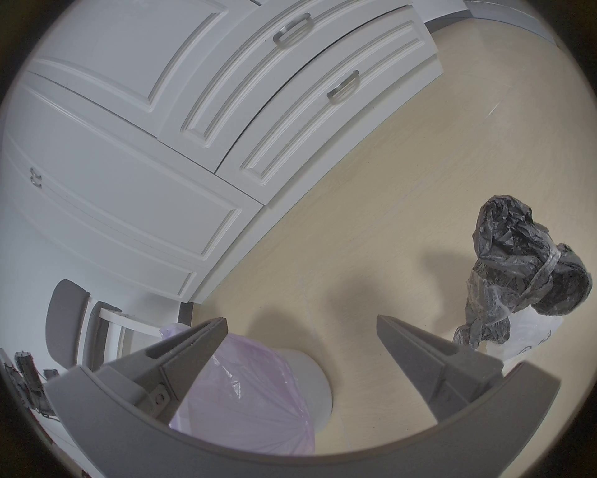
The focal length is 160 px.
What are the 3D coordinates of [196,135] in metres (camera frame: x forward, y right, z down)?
(0.309, -0.249, -0.254)

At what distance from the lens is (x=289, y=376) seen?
15.5cm

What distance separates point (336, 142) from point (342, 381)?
55.5cm

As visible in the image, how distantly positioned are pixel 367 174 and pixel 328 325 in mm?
350

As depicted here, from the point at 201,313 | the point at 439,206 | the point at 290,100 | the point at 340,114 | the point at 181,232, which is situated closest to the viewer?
the point at 439,206

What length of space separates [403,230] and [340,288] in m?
0.158

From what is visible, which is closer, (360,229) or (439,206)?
(439,206)

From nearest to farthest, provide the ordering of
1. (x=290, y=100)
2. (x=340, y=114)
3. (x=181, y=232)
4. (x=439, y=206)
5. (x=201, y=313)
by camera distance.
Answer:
1. (x=439, y=206)
2. (x=290, y=100)
3. (x=340, y=114)
4. (x=181, y=232)
5. (x=201, y=313)

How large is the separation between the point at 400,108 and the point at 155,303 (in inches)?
60.52

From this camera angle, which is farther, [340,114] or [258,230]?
[258,230]

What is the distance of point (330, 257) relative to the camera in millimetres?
345

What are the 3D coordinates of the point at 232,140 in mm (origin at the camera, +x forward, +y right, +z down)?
(344, -164, -246)

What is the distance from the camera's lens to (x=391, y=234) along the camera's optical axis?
0.265 metres

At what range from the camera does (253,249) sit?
62.3 centimetres

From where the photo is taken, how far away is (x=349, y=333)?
246 mm

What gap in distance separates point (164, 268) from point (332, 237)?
0.724 metres

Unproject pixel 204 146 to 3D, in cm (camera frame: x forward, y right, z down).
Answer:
(33.4, -23.5, -23.4)

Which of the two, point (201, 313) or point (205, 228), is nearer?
point (205, 228)

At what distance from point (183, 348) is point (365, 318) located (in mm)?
261

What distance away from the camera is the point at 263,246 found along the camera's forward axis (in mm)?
578

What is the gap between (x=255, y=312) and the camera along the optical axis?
17.97 inches

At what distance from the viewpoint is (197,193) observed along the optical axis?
416 mm

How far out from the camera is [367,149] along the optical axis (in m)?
0.393
